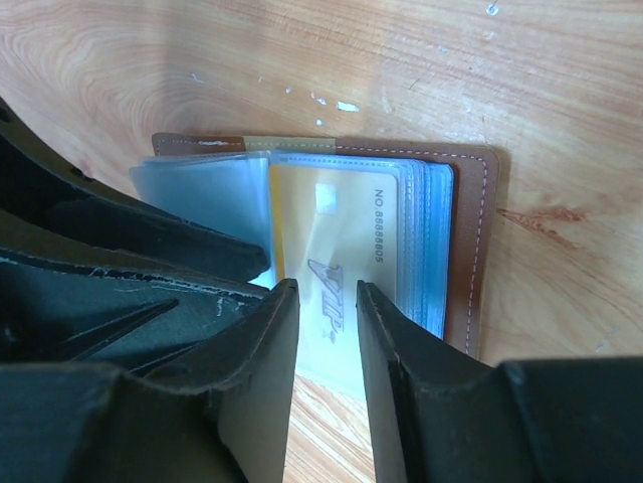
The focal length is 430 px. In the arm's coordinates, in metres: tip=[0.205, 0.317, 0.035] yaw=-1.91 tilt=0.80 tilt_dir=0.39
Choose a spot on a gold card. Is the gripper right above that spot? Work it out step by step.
Gold card: at (333, 203)
Spot straight below the gripper: (334, 280)
Error right in the image ≈ 0.000 m
Error up in the image ≈ 0.029 m
Image right, in the arm's axes = (cos(yaw), sin(yaw)) = (cos(-1.91), sin(-1.91)) = (-0.333, -0.943)
Image up, in the arm's axes = (-sin(yaw), cos(yaw)) = (0.943, -0.333)
Move = error right × image right + error up × image up = 0.000 × (-0.333, -0.943) + 0.029 × (0.943, -0.333) = (0.027, -0.010) m
New position = tip + move = (0.205, 0.317) + (0.027, -0.010) = (0.232, 0.307) m
Length of the move = √(0.027² + (-0.010)²) = 0.029 m
Lined up (within 0.02 m)? 0.029 ≥ 0.02, so no
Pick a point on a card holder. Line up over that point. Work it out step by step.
Card holder: at (471, 160)
Spot straight below the gripper: (334, 280)
Error right in the image ≈ 0.043 m
Error up in the image ≈ 0.045 m
Image right, in the arm's axes = (cos(yaw), sin(yaw)) = (cos(-1.91), sin(-1.91)) = (-0.333, -0.943)
Image up, in the arm's axes = (-sin(yaw), cos(yaw)) = (0.943, -0.333)
Move = error right × image right + error up × image up = 0.043 × (-0.333, -0.943) + 0.045 × (0.943, -0.333) = (0.028, -0.056) m
New position = tip + move = (0.205, 0.317) + (0.028, -0.056) = (0.233, 0.261) m
Length of the move = √(0.028² + (-0.056)²) = 0.063 m
Lined up to begin with (within 0.02 m)? 0.063 ≥ 0.02, so no
